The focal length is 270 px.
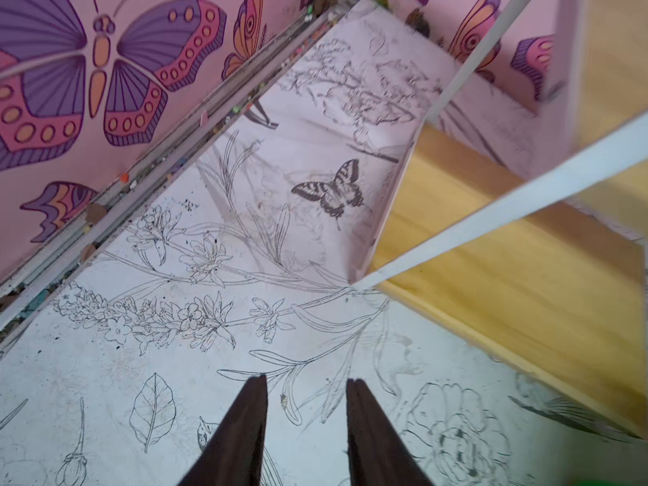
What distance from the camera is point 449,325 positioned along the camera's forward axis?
24.7cm

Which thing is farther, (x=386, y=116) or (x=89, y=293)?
(x=386, y=116)

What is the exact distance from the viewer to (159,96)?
28.8 centimetres

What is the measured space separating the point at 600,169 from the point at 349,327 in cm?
21.3

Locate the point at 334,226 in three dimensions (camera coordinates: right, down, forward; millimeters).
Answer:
(10, -17, 291)

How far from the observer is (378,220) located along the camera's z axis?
1.000 feet

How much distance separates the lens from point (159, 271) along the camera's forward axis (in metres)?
0.239

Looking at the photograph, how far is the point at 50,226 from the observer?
0.846 feet

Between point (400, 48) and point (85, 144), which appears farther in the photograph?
point (400, 48)

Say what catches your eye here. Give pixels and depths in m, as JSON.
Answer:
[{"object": "shelf", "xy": [521, 273], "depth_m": 0.279}]

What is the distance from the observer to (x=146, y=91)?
0.273 meters

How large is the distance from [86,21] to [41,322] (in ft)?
0.742

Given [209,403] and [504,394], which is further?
[504,394]

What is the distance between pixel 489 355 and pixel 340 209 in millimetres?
204

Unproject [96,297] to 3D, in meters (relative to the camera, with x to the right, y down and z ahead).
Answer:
(-0.193, 0.044, 0.221)

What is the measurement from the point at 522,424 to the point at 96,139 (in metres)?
0.489

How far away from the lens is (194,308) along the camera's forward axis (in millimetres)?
237

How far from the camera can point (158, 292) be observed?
233 millimetres
